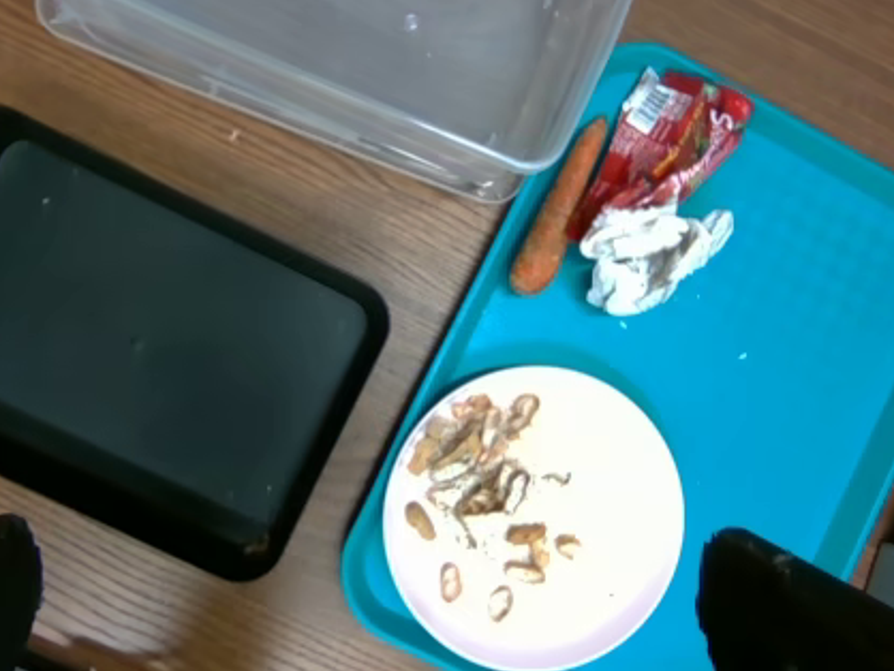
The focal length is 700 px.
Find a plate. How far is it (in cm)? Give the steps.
Position in the image: (576, 614)
Edge pixels: (383, 519), (683, 519)
Apparent size = 683 - 383 = 300 px
Physical size ≈ 18.5 cm
Distance from the camera = focal length · physical size / apparent size = 700 · 18.5 / 300 = 43.2 cm
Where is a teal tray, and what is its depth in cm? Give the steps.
Position in the image: (781, 368)
Edge pixels: (458, 316), (875, 513)
Apparent size = √((875 - 458)² + (513 - 316)²) = 461 px
Physical size ≈ 30.2 cm
Distance from the camera = focal length · physical size / apparent size = 700 · 30.2 / 461 = 45.9 cm
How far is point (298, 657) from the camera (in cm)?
42.8
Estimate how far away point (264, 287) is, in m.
0.429
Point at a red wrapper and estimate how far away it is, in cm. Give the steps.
Position in the image: (676, 137)
Edge pixels: (612, 145), (697, 185)
Apparent size = √((697 - 612)² + (185 - 145)²) = 94 px
Physical size ≈ 5.8 cm
Distance from the camera = focal length · physical size / apparent size = 700 · 5.8 / 94 = 43.2 cm
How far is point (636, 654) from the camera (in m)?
0.444
